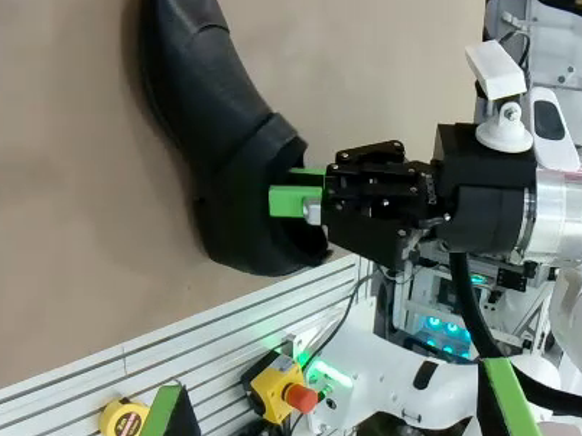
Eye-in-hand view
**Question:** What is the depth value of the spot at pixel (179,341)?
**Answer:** Around 654 millimetres

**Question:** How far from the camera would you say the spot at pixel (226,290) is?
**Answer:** Around 503 millimetres

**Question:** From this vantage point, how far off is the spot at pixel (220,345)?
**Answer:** Around 713 millimetres

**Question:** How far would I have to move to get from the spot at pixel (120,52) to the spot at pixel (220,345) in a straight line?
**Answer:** Around 463 millimetres

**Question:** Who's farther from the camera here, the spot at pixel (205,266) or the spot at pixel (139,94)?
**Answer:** The spot at pixel (205,266)

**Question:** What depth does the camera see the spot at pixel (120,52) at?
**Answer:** Around 360 millimetres

